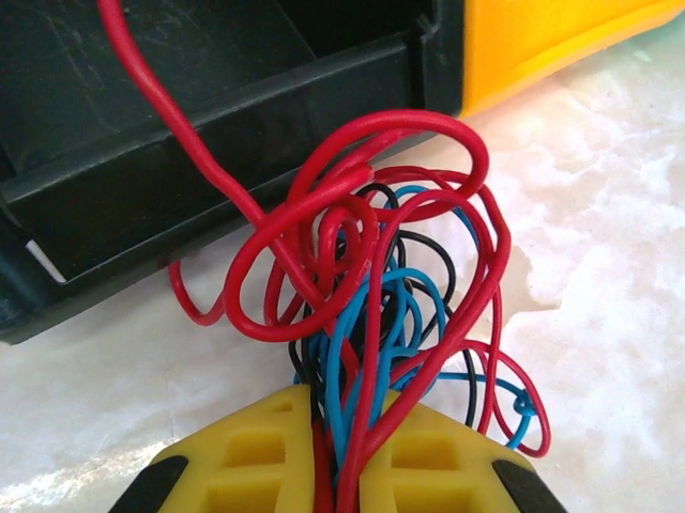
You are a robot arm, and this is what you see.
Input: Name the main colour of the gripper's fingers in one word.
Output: Yellow
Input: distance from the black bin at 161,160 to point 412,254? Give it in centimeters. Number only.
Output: 8.1
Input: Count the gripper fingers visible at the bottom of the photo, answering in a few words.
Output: Two fingers
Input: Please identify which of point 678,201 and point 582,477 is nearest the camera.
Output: point 582,477
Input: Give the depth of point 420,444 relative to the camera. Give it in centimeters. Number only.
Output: 7.1
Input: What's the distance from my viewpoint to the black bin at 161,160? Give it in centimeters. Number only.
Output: 7.8
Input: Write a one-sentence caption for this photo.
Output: A gripper holds a tangle of red, blue and black wires next to a black container on a pale surface.
